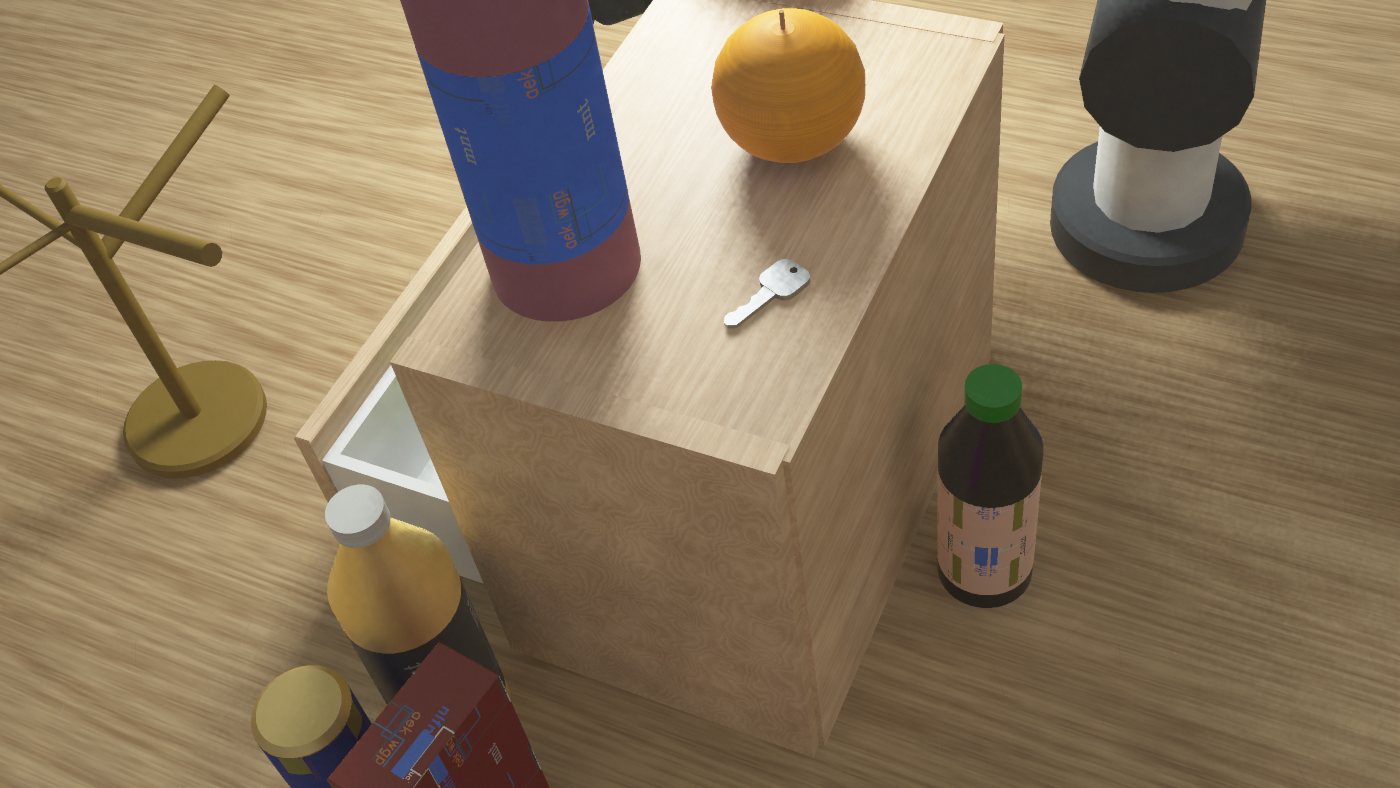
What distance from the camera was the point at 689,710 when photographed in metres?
0.90

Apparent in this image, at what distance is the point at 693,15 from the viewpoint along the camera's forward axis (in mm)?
878

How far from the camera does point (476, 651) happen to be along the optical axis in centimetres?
85.0

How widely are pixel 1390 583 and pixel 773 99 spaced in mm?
482

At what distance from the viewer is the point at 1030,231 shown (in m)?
1.12

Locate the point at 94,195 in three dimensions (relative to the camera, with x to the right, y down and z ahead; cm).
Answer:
(-50.8, -16.7, 127.2)

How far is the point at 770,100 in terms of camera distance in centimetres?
73.6

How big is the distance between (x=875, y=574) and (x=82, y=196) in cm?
78.2

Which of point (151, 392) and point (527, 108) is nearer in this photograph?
point (527, 108)

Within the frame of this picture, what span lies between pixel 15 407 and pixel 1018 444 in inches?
29.43

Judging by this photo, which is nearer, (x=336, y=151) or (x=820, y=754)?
(x=820, y=754)

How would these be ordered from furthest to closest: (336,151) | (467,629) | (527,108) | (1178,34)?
(336,151) > (1178,34) > (467,629) > (527,108)

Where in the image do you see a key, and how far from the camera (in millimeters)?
[771,289], 728 millimeters

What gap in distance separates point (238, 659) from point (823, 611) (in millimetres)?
400

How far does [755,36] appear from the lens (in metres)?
0.74

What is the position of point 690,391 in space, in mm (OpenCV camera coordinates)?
(-4, -1, 698)

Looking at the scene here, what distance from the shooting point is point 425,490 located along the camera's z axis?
0.89 meters

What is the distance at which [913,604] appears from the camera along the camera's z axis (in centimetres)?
92.9
